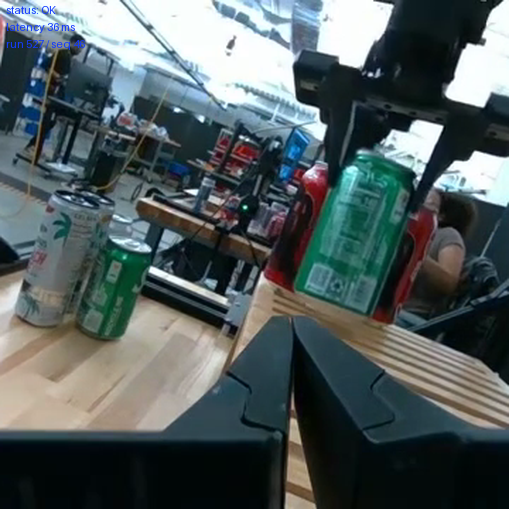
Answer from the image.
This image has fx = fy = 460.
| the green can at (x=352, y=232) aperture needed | 65 mm |
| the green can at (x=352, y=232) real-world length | 118 mm |
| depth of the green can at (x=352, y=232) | 350 mm |
